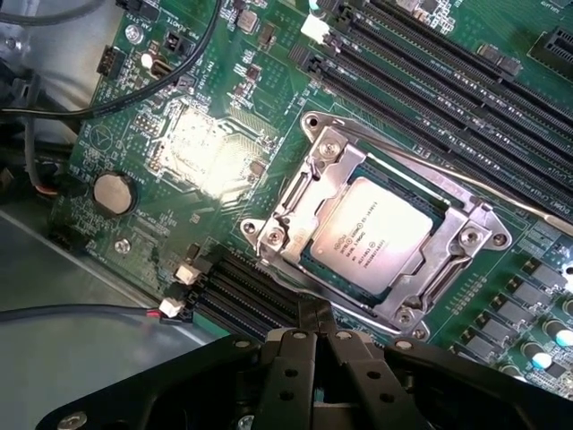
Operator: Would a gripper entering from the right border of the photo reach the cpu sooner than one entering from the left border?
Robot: yes
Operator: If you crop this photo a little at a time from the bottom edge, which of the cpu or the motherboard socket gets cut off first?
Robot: the cpu
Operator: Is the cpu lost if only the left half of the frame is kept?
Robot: yes
